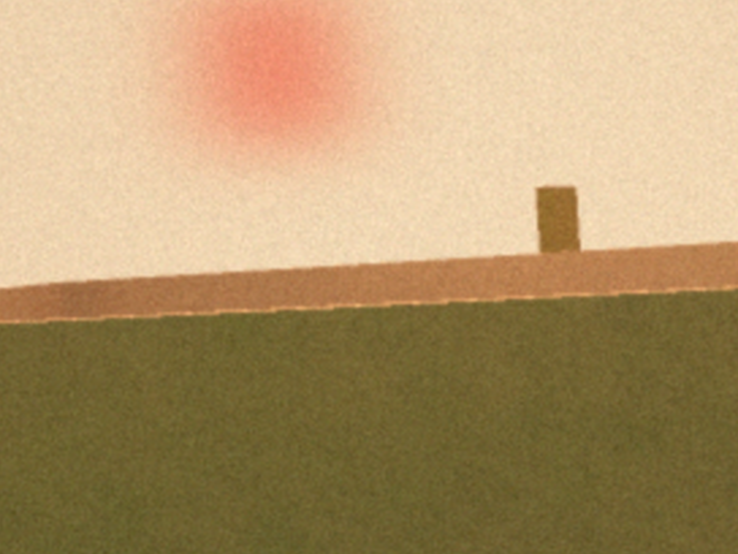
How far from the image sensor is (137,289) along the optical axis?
0.869 m

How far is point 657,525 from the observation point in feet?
1.074

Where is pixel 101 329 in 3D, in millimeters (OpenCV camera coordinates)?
(-79, 16, 398)

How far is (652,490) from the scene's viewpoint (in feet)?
1.074

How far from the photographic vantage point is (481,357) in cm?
34.6

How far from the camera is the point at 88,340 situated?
0.400 meters

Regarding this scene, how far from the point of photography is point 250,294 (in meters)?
0.832

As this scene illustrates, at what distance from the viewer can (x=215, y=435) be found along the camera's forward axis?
383 mm

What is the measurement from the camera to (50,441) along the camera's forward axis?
1.343 feet

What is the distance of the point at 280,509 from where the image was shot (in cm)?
37.6
